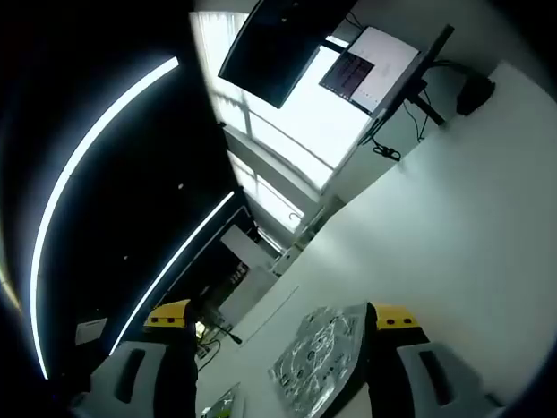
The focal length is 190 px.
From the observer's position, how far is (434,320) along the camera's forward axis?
0.226 feet

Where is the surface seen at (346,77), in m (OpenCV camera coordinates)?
(0.232, -0.472, 0.525)

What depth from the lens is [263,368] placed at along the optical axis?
0.210 metres

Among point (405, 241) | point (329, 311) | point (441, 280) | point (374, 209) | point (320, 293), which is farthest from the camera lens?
point (374, 209)

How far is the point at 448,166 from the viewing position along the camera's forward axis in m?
0.169

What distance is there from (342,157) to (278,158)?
1007 millimetres

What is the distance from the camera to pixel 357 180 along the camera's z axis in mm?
1537

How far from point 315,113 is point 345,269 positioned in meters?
1.358

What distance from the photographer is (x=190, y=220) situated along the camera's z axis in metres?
3.659

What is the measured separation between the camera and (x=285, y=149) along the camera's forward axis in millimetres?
2020

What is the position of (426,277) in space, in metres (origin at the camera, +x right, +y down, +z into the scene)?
(0.113, 0.052, 0.106)

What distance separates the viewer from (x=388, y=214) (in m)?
0.286

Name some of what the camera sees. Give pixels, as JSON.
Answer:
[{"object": "silvery printed sheet packet", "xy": [317, 361]}, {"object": "table", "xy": [456, 226]}]

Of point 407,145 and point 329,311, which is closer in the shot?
point 329,311

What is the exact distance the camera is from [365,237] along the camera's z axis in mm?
310

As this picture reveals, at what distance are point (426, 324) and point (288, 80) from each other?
2.440 feet

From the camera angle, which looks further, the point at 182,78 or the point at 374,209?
the point at 182,78

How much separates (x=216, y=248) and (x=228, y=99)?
4.240 meters
